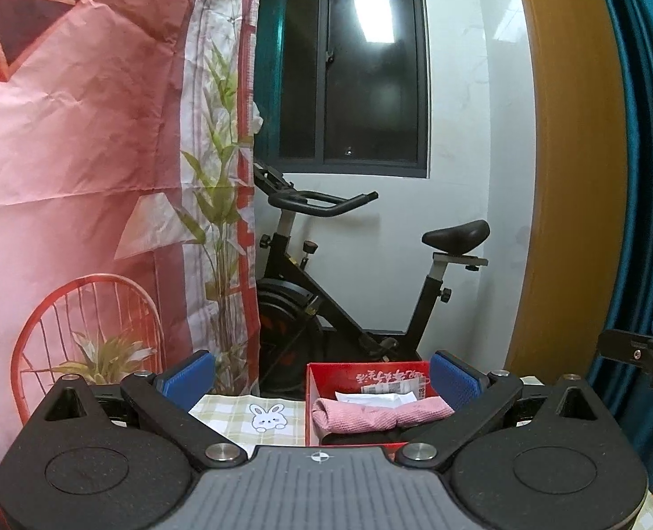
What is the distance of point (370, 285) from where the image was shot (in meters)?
1.51

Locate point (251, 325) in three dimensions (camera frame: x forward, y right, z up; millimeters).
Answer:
(1162, -268, -214)

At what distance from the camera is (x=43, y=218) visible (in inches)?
14.88

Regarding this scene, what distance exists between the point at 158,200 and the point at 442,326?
1.29m

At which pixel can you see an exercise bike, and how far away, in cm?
[324, 303], 127.9 cm

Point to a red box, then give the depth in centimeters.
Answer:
[322,388], 61.9 centimeters

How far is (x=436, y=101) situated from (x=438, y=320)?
0.99m

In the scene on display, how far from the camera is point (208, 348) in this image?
0.92 meters

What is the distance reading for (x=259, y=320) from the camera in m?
1.22

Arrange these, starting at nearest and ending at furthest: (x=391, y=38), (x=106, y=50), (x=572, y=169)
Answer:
(x=106, y=50)
(x=572, y=169)
(x=391, y=38)

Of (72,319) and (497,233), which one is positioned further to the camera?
(497,233)

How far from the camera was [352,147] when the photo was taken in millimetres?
1536

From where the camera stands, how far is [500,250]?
1.16m

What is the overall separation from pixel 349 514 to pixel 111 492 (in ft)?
0.14

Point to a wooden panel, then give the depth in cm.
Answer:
(568, 174), 68.8 cm

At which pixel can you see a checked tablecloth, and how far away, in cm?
(233, 415), 62.3 cm

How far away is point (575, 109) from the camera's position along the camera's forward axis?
2.099 ft

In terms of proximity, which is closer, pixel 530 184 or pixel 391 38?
pixel 530 184

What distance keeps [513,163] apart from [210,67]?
102.9 centimetres

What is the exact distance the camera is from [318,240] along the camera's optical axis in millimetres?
1522

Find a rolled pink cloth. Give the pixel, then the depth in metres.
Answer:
(380, 415), 0.488 metres

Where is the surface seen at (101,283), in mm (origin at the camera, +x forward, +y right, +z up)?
(519, -416, -30)

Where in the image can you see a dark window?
(349,71)
